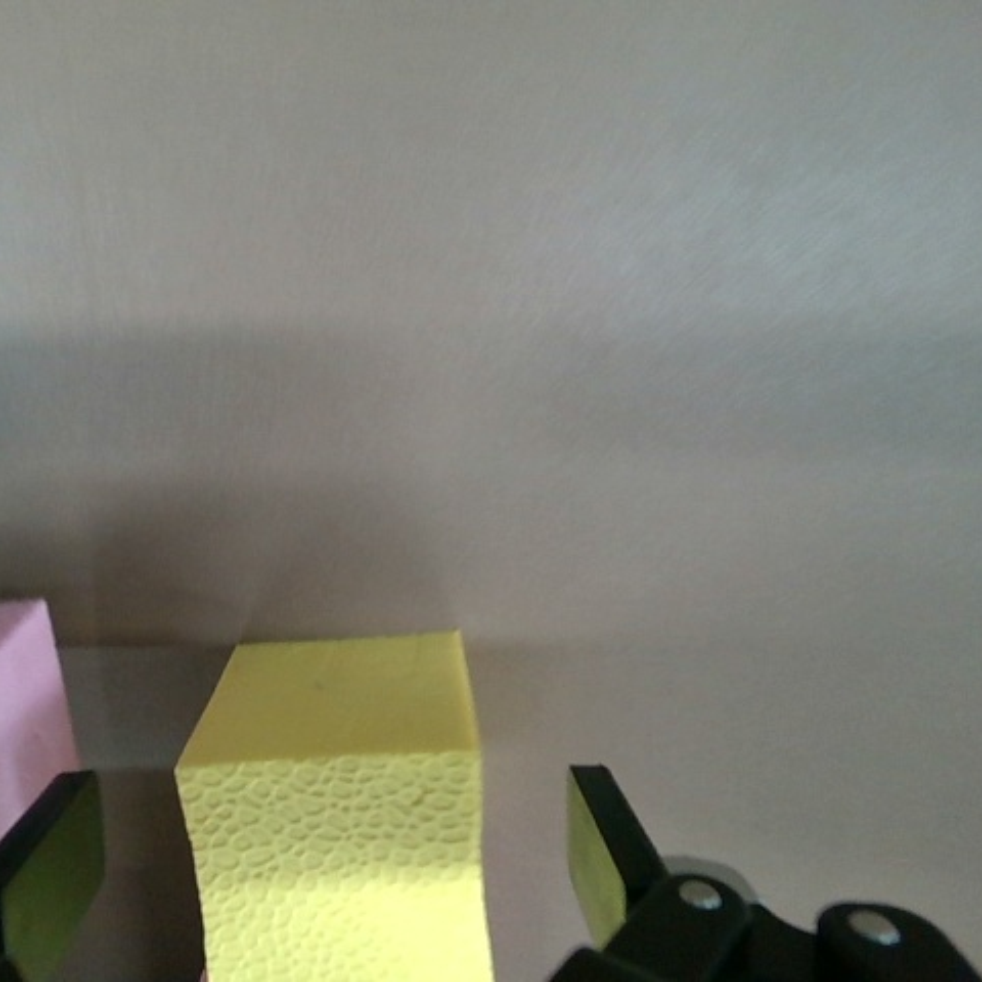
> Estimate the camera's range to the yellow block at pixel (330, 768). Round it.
approximately 15 cm
